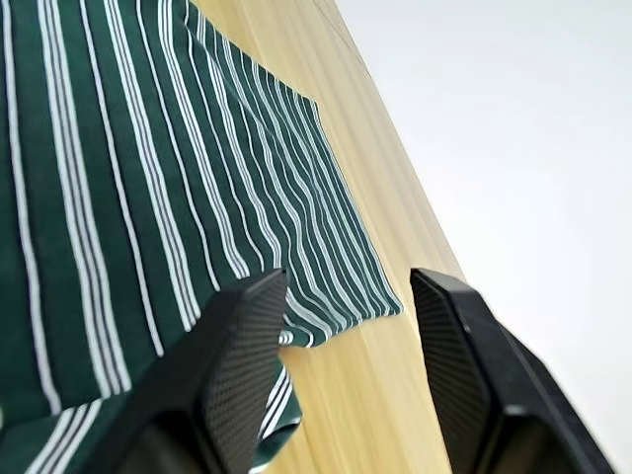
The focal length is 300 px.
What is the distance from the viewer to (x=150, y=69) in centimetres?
19.9

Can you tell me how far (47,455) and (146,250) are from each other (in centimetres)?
8.5

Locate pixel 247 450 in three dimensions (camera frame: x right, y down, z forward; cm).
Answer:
(-1.7, 4.7, 7.1)

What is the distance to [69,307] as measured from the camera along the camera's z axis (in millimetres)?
119

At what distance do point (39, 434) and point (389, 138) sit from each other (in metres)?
0.689

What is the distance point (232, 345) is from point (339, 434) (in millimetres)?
177

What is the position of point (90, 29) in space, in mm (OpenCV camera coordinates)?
(-134, -129, 171)

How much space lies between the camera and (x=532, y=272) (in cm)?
57.6

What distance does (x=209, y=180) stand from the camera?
20.0cm

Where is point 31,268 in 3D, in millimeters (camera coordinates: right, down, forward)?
(-111, 6, 114)

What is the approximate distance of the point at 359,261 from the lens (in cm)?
34.0

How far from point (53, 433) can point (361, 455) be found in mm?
181

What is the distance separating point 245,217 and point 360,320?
0.154m

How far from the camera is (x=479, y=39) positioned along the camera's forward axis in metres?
0.631

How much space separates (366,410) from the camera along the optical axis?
9.50 inches

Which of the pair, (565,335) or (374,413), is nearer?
(374,413)

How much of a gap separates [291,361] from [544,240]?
58.4cm

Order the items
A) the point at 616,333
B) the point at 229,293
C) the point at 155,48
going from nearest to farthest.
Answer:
the point at 229,293
the point at 155,48
the point at 616,333

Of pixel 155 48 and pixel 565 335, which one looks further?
pixel 565 335

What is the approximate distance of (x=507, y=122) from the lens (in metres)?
0.604

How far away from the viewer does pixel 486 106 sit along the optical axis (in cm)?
62.4

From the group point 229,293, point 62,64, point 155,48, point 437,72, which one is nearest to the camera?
point 229,293
